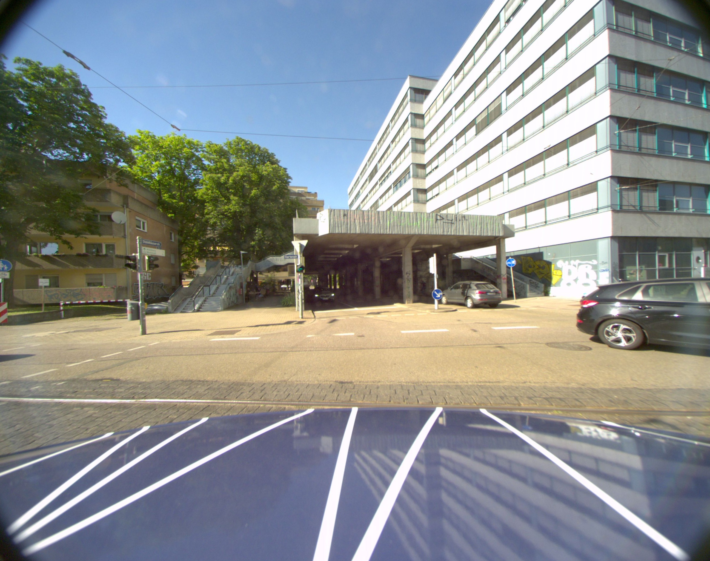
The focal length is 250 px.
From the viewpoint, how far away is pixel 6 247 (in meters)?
17.8

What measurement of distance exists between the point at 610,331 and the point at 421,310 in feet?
30.6

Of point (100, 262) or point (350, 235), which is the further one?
point (100, 262)

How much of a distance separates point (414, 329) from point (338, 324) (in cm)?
350

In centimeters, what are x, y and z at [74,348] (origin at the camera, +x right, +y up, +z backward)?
(-915, -212, -809)

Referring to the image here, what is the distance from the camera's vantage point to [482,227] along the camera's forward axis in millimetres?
17066

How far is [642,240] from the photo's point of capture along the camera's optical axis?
16.5 metres

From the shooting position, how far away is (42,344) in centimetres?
891

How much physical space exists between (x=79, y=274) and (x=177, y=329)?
20006 millimetres

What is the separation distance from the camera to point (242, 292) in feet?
72.3

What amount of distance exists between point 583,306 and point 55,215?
28388 millimetres

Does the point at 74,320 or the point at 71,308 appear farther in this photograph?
the point at 71,308

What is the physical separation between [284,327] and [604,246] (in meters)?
20.2

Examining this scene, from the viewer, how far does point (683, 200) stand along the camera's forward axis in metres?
17.6

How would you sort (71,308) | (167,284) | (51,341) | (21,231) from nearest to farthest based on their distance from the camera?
(51,341), (21,231), (71,308), (167,284)

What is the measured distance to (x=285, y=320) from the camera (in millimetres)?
12609

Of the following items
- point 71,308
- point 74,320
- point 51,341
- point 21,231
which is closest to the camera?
point 51,341

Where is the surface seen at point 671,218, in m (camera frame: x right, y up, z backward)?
(21.25, 4.35, -16.80)

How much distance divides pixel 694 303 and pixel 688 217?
67.5 feet

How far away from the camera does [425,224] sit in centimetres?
1613

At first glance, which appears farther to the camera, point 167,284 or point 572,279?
point 167,284

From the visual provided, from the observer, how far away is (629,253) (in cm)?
1614

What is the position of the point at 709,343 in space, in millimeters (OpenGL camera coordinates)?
(6004, -1029, -4243)
